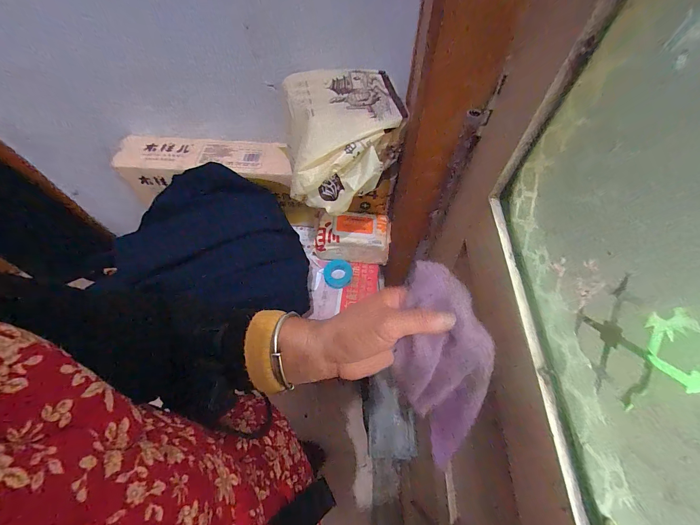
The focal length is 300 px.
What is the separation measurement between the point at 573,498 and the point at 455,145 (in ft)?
1.628

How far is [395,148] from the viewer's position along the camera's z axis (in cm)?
51.7

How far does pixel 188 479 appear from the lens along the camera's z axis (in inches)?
6.82

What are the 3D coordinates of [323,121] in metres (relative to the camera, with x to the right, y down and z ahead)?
(-0.041, -0.216, 0.458)

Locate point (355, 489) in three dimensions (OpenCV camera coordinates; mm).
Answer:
(19, 802, 1060)

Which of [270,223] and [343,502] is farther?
[343,502]

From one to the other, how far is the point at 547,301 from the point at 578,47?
215mm

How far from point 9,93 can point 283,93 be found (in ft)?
1.826

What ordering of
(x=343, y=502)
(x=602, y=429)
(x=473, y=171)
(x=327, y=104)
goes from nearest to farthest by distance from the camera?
(x=602, y=429), (x=327, y=104), (x=473, y=171), (x=343, y=502)

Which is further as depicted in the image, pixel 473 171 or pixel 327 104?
pixel 473 171

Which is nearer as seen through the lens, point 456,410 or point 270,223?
point 456,410

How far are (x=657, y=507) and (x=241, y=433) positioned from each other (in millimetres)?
343

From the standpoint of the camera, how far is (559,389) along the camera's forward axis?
265 mm

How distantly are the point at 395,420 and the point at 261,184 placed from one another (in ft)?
2.452

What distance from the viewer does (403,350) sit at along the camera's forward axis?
29.2 centimetres

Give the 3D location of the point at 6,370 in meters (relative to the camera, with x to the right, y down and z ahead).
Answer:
(-0.148, 0.047, 0.129)

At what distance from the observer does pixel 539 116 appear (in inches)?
11.55

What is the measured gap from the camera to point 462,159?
558 millimetres

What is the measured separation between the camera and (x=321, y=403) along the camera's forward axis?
1.215 m

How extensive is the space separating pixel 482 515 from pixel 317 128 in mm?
666

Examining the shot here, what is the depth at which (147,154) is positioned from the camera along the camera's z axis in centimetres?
62.9

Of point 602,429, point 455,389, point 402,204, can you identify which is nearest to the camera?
point 602,429

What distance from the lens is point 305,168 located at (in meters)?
0.463
